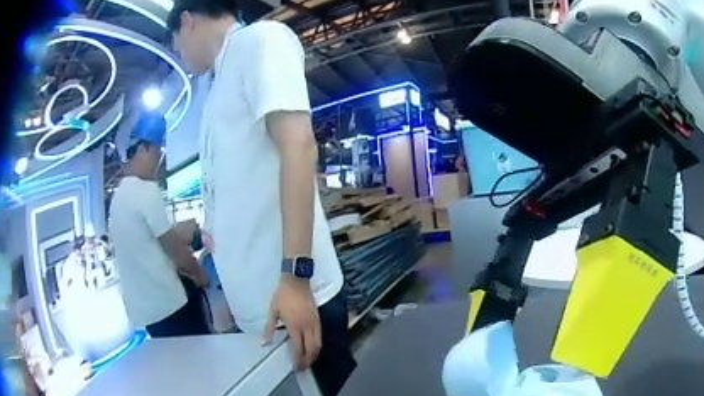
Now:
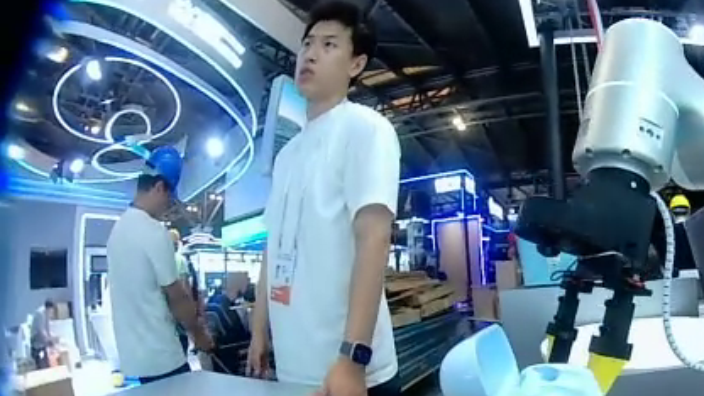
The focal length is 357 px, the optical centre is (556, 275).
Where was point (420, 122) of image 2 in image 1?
[363, 39]
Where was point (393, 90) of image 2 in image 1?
[335, 9]
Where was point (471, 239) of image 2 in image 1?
[417, 152]
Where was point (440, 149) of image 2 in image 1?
[384, 64]
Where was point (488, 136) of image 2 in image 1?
[434, 47]
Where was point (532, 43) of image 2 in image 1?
out of view
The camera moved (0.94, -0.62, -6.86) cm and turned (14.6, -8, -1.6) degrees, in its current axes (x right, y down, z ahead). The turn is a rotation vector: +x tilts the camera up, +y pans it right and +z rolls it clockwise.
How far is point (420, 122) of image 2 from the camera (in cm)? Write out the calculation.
Same point in image 1: (363, 39)
Lens distortion: too large to triangulate
Depth by eye ≈ 556.5 cm
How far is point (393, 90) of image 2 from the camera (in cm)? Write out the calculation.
Same point in image 1: (335, 9)
Lens distortion: too large to triangulate
Depth by eye ≈ 494.0 cm
